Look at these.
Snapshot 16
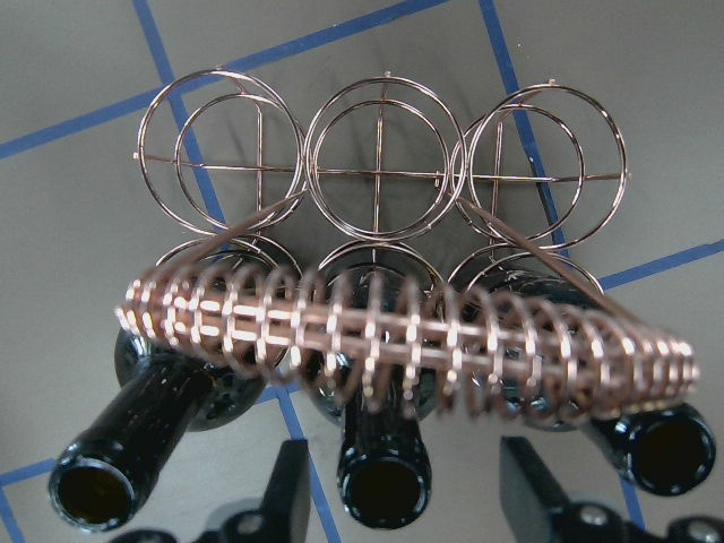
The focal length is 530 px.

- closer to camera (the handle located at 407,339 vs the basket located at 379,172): the handle
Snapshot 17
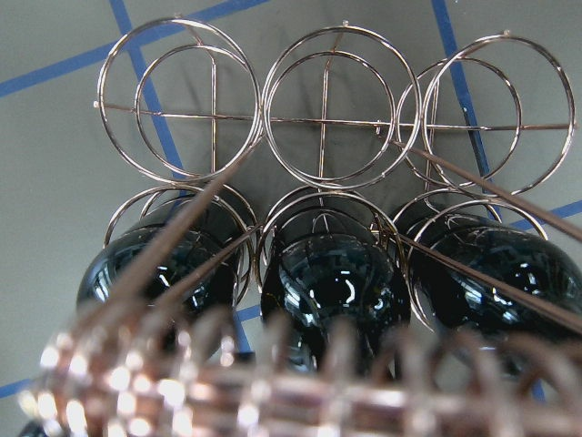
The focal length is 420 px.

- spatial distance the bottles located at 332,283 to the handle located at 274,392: 0.077m
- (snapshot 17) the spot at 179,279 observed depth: 0.190m
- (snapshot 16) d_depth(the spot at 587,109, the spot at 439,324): 0.311m
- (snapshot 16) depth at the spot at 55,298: 0.402m
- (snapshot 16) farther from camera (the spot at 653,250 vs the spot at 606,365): the spot at 653,250
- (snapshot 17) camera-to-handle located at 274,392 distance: 0.112m
